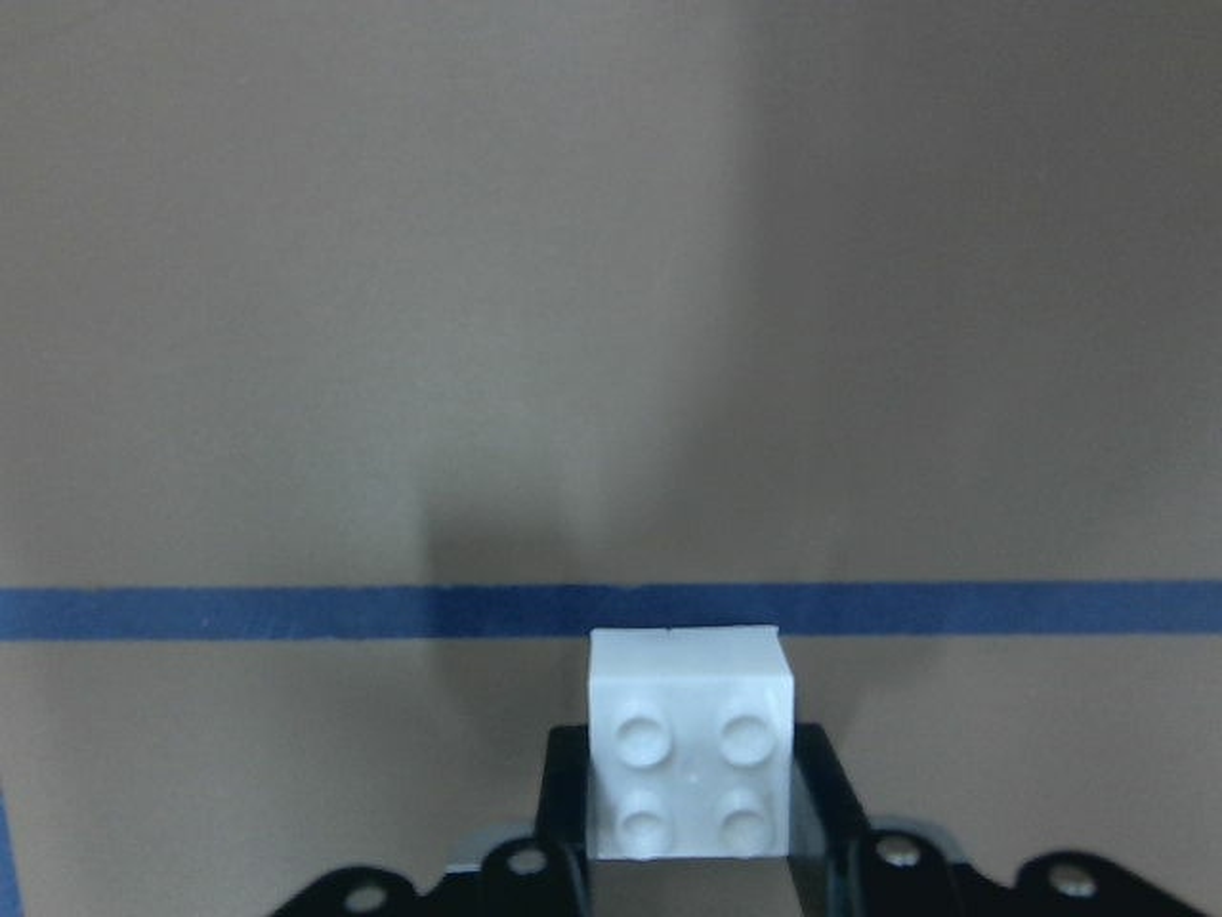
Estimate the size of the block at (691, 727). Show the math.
Real size ~ 3.6 cm
Opposite edges: (690, 629), (693, 857)
Apparent size = sqrt((693 - 690)**2 + (857 - 629)**2) = 228 px
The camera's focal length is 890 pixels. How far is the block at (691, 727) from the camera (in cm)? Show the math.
Distance from the camera = focal length * real size / apparent size = 890 * 3.6 / 228 = 14.1 cm
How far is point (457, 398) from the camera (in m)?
0.17
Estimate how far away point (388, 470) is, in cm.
17.2
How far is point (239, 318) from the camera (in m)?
0.17
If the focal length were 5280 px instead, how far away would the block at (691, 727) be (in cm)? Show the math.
Distance from the camera = focal length * real size / apparent size = 5280 * 3.6 / 228 = 83.4 cm
